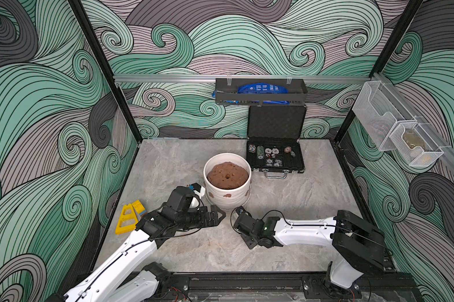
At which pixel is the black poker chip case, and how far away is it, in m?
(273, 146), 1.185 m
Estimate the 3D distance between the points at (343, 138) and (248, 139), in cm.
56.5
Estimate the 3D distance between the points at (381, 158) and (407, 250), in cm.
37.6
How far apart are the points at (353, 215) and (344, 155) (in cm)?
83.8
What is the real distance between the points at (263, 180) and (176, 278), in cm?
56.8
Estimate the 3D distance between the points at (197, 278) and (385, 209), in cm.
83.8
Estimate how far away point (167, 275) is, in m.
0.661
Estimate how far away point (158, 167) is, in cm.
110.0
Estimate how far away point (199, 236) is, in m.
0.869
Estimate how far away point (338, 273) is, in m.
0.584
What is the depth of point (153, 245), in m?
0.500
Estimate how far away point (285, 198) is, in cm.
99.0
